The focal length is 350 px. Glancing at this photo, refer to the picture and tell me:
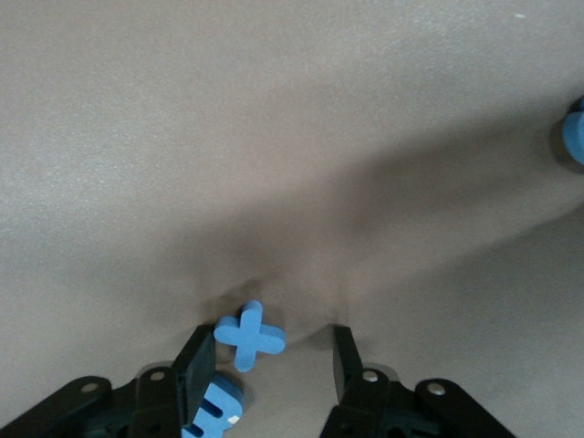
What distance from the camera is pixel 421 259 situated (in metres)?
0.149

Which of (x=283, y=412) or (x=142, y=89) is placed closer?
(x=142, y=89)

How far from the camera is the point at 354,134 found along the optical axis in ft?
0.446

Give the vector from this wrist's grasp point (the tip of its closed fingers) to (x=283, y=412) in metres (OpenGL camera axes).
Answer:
(0.005, -0.027, -0.001)

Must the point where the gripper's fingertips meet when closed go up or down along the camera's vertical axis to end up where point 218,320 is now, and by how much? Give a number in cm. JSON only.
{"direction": "up", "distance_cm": 2.0}

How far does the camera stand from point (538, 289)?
0.507 feet

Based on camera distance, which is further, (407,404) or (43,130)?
(43,130)

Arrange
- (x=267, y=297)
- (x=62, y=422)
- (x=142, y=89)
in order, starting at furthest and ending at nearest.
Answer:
1. (x=267, y=297)
2. (x=142, y=89)
3. (x=62, y=422)

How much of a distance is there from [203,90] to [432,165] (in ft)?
0.305

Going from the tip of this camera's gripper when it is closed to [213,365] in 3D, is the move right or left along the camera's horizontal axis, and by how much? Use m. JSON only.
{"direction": "left", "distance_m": 0.026}

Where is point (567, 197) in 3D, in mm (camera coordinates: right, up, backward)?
(113, 11, -145)

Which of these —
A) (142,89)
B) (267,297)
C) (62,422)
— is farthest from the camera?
(267,297)

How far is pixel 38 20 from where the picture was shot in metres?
0.123

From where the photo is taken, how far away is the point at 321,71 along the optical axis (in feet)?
0.427

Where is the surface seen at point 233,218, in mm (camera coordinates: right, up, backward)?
(-25, 2, -142)

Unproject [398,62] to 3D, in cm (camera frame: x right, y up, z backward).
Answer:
(3.8, 6.0, -13.0)

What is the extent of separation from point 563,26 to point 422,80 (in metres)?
0.054

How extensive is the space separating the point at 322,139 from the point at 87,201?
0.095m

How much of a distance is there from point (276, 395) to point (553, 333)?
130mm

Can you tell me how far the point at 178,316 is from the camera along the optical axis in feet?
0.496

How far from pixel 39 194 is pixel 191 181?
60 mm

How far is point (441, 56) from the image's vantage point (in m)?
0.130

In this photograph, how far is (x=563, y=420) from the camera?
6.75 inches

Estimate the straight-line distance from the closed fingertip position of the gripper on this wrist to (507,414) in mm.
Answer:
118

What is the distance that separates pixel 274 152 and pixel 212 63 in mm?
39

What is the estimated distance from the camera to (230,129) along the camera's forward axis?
0.134m

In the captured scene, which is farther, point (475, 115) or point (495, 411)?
point (495, 411)
